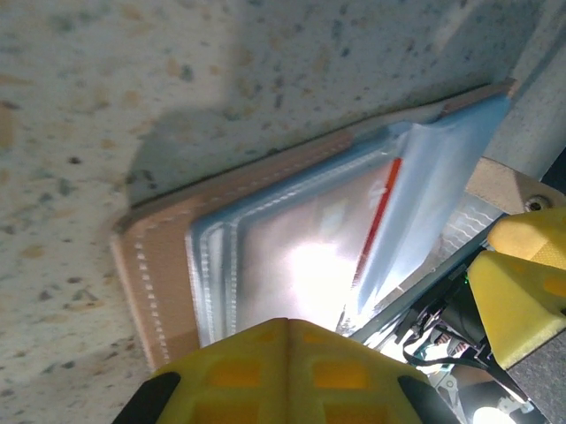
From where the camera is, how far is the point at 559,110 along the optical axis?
0.965 ft

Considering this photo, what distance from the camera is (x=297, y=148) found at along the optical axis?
77mm

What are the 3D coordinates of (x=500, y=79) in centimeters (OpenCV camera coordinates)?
(9.5, -5.7, 14.8)

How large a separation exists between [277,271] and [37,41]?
0.218 feet

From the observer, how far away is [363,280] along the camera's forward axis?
0.456 feet

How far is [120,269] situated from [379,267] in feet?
0.35

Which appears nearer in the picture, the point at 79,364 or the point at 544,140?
the point at 79,364

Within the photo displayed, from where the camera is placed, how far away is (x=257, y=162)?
7.1cm

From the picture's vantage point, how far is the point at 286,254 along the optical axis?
8.8 centimetres

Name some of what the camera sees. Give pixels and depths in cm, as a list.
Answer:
- pale sleeve (433, 185): 13.3 cm

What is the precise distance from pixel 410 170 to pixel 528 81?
125 mm

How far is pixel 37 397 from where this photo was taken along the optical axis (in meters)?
0.07

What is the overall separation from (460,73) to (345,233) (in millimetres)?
69

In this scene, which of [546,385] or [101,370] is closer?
[101,370]

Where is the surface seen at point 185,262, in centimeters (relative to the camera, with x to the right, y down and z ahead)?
(-2.0, 1.0, 6.9)

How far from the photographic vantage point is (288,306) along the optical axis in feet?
0.34

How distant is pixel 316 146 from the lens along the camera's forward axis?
3.14 inches

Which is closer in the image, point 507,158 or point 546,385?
point 546,385
